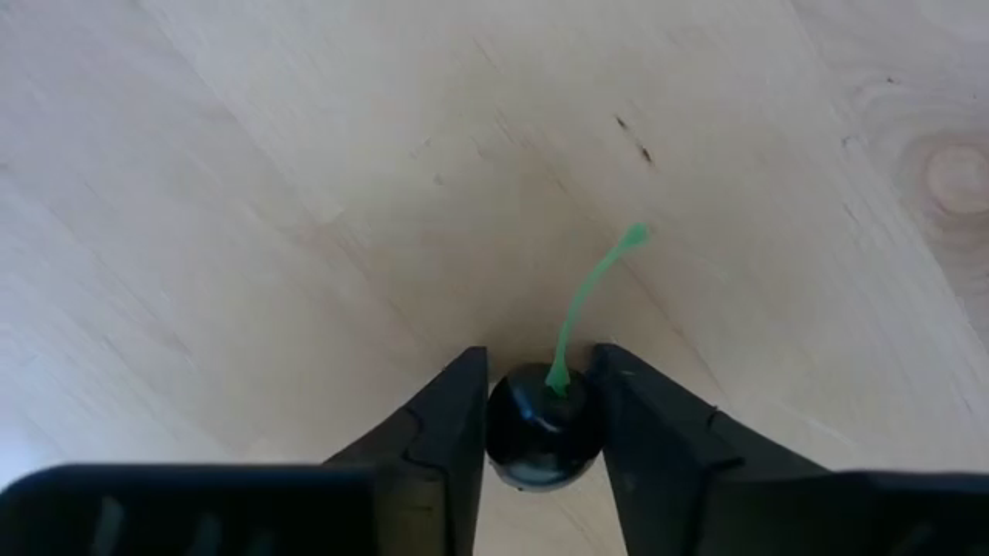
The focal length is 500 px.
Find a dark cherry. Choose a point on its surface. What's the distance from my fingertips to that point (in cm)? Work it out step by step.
Where the fingertips would meet: at (545, 369), depth ≈ 11.0 cm
Dark cherry: at (538, 433), depth ≈ 8.9 cm
Forward = object depth - fingertip depth = 8.9 - 11.0 = -2.1 cm
Right of the fingertips ≈ -0.3 cm
Down from the fingertips ≈ 0.8 cm
Straight-line distance = sqrt(forward^2 + right^2 + down^2) = sqrt((-2.1)^2 + (-0.3)^2 + 0.8^2) = 2.3 cm
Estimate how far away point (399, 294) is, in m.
0.113
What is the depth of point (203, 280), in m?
0.115
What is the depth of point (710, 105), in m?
0.098
